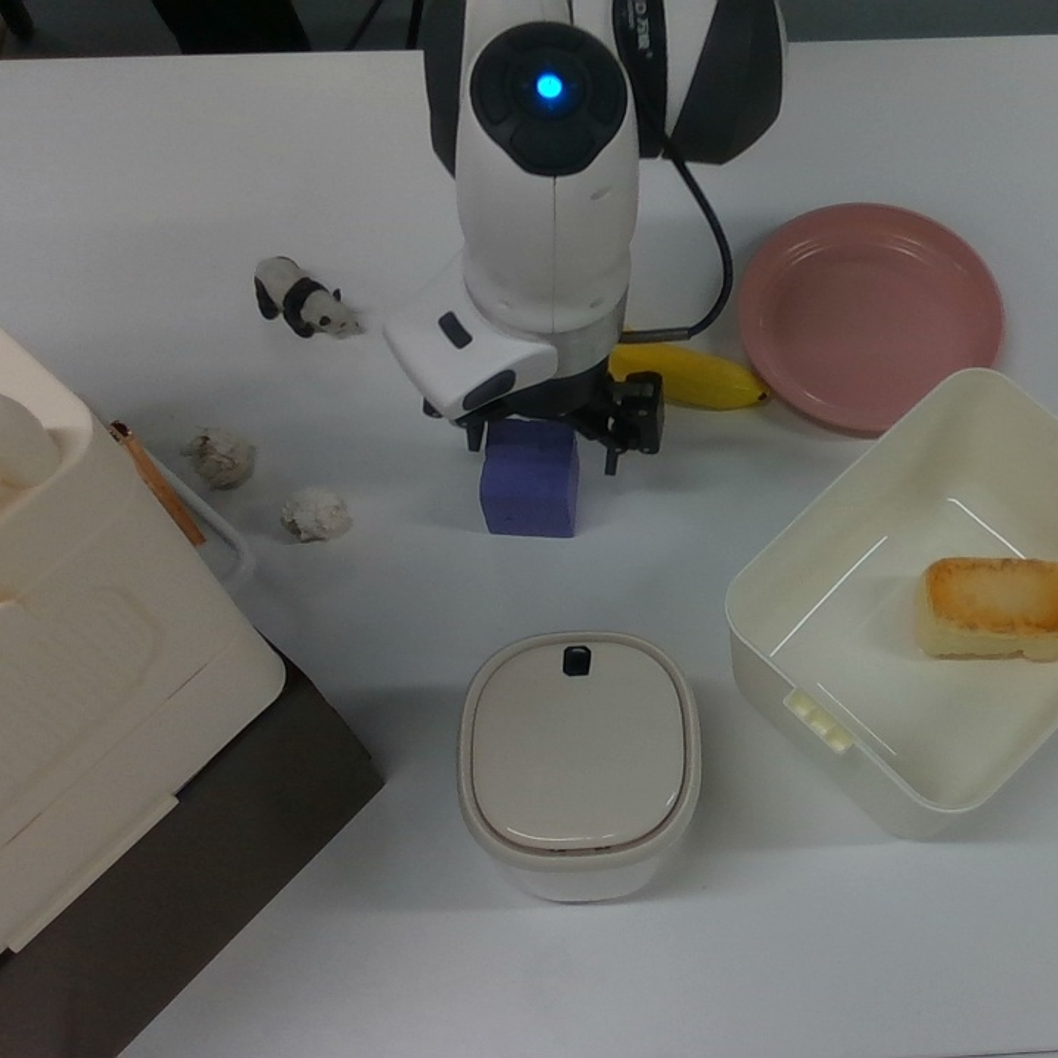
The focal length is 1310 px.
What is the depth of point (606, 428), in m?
0.825
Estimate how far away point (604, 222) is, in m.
0.600
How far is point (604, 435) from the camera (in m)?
0.823
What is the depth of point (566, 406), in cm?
75.8
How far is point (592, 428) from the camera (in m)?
0.814
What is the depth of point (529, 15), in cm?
59.7
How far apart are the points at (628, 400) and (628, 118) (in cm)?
24.4
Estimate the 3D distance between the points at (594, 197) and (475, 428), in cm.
29.8
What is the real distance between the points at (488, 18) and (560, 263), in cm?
11.8
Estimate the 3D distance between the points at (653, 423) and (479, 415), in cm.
10.9
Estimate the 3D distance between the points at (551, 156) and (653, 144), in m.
0.119
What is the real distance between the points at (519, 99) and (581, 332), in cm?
14.1
